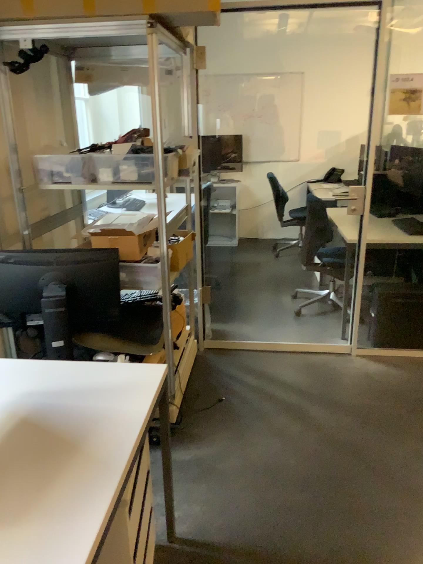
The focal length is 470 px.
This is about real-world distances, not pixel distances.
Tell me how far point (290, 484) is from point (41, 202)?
186cm

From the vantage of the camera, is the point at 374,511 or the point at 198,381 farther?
the point at 198,381

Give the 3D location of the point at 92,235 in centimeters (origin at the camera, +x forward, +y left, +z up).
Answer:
(230, 58, 20)

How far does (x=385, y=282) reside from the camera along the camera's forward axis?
3.12 m

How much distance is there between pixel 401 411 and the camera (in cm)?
246

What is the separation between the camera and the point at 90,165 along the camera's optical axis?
2277mm

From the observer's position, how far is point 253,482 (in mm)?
2014

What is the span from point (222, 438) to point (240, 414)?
23 cm

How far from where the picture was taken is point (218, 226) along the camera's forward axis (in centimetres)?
299

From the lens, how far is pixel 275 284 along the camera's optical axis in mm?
4371

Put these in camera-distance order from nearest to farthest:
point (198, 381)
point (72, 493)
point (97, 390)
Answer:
point (72, 493) < point (97, 390) < point (198, 381)

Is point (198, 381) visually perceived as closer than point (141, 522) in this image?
No

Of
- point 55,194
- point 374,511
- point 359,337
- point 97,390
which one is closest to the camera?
point 97,390

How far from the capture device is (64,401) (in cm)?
134

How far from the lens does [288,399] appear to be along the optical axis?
2.63 m

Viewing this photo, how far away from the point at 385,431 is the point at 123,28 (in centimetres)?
220

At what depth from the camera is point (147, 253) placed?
2422 millimetres

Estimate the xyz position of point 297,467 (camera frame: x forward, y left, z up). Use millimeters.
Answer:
(2102, -390, -860)

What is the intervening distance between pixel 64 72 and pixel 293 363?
223 centimetres

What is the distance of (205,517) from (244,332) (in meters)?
1.65

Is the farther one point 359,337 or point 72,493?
point 359,337

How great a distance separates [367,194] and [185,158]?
1.04 meters

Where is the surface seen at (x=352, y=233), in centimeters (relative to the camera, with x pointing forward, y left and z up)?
(305, -92, 28)
